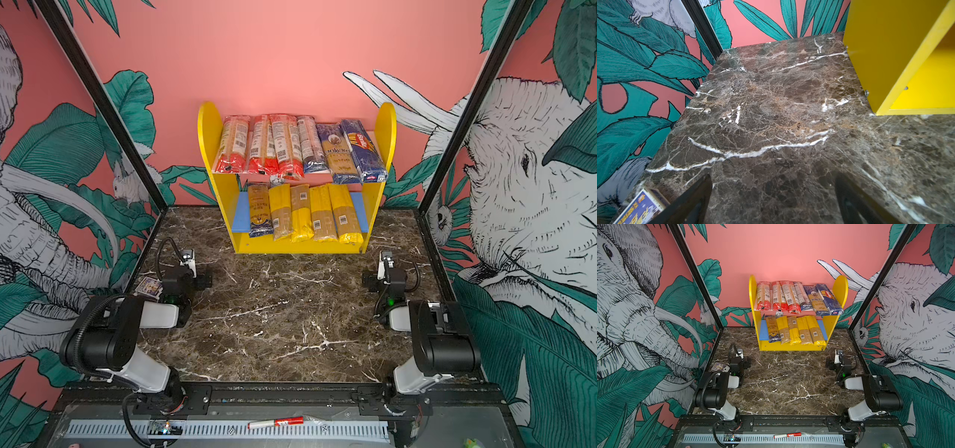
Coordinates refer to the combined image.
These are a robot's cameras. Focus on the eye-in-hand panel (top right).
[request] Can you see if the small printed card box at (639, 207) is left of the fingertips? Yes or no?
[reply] yes
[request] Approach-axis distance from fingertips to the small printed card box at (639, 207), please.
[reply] 0.019 m
